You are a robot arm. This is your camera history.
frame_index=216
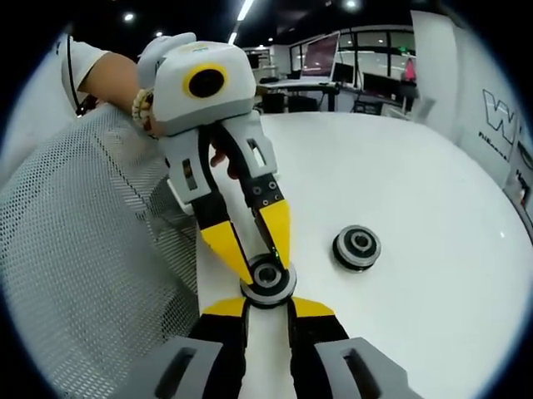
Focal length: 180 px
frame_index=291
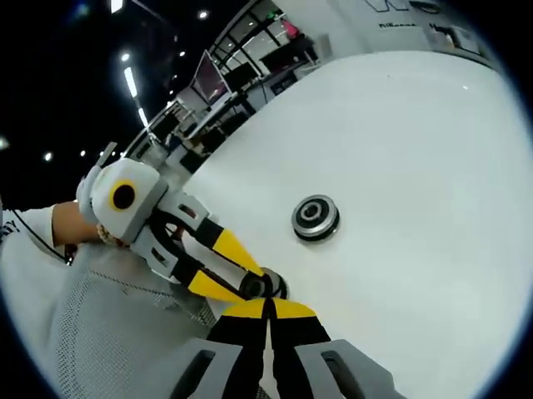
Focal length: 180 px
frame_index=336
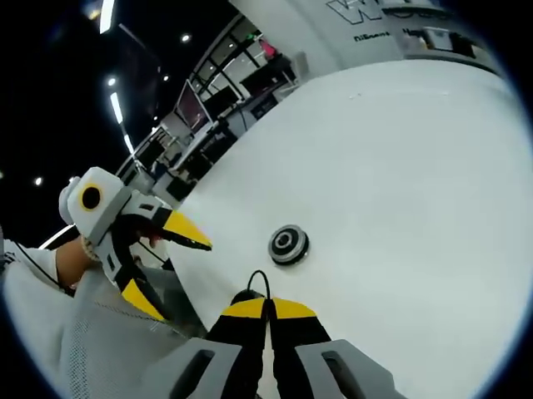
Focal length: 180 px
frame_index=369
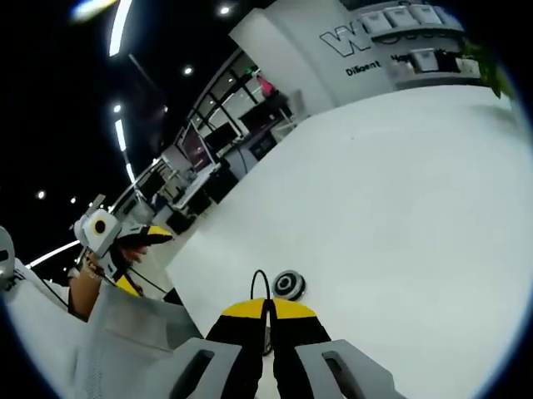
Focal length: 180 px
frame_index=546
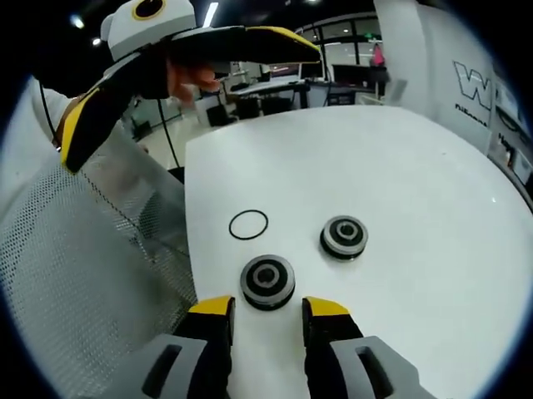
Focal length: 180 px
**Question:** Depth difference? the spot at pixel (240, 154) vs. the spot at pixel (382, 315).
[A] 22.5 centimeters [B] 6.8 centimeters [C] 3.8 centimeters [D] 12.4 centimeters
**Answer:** A

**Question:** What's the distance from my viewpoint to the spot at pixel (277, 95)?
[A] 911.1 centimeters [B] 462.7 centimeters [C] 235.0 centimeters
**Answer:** C

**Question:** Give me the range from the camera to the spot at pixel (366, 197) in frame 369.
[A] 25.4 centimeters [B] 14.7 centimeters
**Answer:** A

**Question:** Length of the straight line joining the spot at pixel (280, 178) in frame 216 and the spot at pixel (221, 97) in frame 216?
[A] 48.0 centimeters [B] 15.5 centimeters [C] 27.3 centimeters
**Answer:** B

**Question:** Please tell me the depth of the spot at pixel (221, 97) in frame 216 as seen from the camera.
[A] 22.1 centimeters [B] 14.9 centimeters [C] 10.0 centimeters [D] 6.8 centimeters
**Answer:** C

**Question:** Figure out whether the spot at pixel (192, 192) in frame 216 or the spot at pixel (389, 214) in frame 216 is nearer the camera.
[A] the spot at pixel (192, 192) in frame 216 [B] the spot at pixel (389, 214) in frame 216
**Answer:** A

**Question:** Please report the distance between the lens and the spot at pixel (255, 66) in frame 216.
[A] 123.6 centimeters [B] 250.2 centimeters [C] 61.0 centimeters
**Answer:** B

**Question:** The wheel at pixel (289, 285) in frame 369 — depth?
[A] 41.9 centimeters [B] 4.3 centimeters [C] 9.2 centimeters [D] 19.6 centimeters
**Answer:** D

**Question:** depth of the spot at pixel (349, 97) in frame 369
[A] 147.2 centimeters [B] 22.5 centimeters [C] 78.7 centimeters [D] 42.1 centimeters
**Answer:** A

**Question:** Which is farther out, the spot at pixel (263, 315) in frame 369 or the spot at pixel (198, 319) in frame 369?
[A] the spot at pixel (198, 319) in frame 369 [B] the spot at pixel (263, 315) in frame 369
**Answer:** A

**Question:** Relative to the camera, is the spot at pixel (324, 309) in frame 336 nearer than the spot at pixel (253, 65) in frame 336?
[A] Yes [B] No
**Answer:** A

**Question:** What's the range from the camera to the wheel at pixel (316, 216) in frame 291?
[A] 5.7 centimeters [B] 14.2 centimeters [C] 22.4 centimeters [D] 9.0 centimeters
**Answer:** B

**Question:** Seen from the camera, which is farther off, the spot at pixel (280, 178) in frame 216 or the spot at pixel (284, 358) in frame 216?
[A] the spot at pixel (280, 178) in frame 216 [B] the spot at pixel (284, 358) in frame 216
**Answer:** A

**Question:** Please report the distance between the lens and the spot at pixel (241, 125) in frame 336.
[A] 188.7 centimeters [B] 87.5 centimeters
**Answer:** A

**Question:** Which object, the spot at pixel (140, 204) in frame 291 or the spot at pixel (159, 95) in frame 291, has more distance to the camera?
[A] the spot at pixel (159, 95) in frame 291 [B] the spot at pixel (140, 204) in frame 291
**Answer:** A

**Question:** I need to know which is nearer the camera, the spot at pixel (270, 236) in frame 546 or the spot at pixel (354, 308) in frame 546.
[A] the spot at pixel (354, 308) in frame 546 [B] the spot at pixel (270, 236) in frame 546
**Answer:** A

